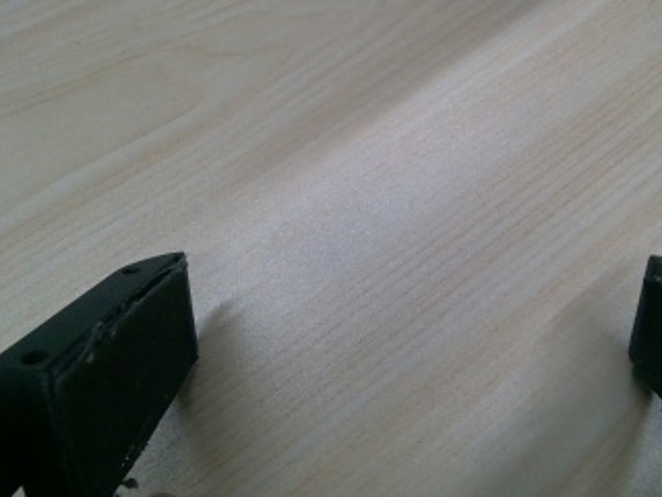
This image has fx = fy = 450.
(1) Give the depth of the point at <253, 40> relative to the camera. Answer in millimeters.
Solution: The point at <253, 40> lies at roughly 140 millimeters from the camera.
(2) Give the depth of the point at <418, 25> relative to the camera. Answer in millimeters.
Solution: The point at <418, 25> lies at roughly 137 millimeters from the camera.
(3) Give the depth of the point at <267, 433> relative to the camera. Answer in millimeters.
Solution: The point at <267, 433> lies at roughly 93 millimeters from the camera.
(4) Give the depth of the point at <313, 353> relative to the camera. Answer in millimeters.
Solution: The point at <313, 353> lies at roughly 99 millimeters from the camera.
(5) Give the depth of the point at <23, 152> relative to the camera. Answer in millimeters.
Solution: The point at <23, 152> lies at roughly 128 millimeters from the camera.
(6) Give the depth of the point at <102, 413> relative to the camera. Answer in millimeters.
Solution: The point at <102, 413> lies at roughly 65 millimeters from the camera.
